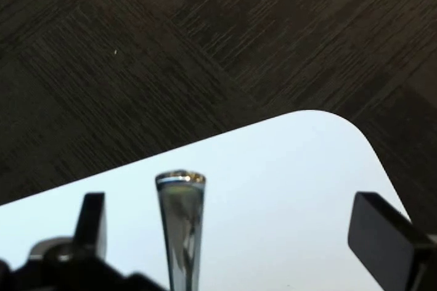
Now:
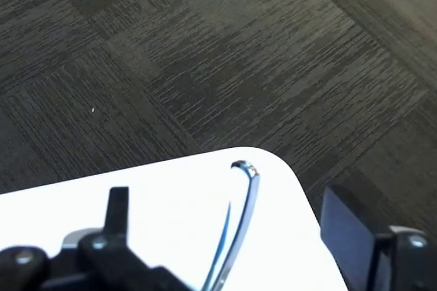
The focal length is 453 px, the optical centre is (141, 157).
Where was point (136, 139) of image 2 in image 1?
[165, 80]
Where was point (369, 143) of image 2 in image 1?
[423, 57]
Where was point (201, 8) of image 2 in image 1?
out of view
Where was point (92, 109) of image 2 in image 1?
[114, 51]
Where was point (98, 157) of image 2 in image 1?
[127, 103]
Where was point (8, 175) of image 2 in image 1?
[36, 132]
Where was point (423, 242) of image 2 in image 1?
on the gripper
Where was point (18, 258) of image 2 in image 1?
on the gripper
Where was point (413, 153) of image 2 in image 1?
out of view
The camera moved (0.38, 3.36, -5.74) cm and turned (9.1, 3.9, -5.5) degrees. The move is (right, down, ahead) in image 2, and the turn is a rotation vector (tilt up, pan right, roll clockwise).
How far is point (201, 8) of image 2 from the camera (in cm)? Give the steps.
In image 1: out of view, so can't triangulate
Depth ≈ 127.2 cm
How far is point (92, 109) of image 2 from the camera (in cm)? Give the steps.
In image 1: (114, 51)
Lens distortion: small
With the camera's turn undone = (114, 51) rotated by (-9.1, -3.9, 5.5) degrees = (91, 121)
Parallax in y = 121 - 109 = 12 px
Pixels from centre = 121 - 157 = -36 px
Depth = (focal length × move down - pixels from centre × move ahead) / parallax = (453 × 3.36 - (-36) × (-5.74)) / 12 = (1522.08 - 206.64) / 12 = 1315.44 / 12 = 109.6 cm
